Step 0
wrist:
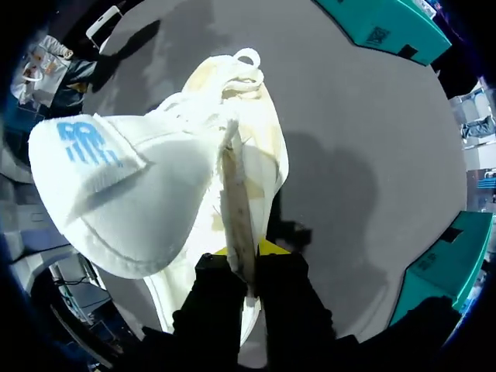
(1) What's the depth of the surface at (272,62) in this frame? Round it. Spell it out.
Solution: Eighteen centimetres
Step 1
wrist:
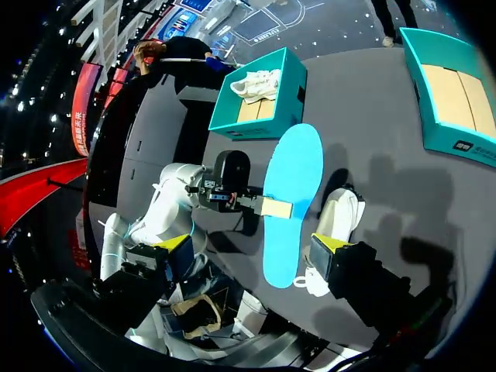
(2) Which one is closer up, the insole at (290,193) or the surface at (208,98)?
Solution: The insole at (290,193)
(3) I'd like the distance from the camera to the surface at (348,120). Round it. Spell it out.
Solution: Thirty-nine centimetres
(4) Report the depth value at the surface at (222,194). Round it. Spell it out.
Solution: Twenty-five centimetres
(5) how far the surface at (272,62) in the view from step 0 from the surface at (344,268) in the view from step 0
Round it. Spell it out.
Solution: Twenty-nine centimetres
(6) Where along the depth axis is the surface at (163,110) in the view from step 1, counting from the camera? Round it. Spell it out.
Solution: Two hundred nine centimetres
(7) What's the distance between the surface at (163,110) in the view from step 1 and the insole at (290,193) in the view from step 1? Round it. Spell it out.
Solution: Two hundred fifty-four centimetres
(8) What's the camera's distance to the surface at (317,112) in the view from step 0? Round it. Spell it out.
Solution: Seventeen centimetres
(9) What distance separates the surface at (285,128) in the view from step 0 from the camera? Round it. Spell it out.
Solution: Eighteen centimetres
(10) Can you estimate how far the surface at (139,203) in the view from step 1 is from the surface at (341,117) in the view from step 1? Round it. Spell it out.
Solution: Two hundred sixty-one centimetres
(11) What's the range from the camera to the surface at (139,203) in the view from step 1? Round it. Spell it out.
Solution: Two hundred seven centimetres
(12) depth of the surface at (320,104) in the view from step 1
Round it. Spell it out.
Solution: Forty-six centimetres
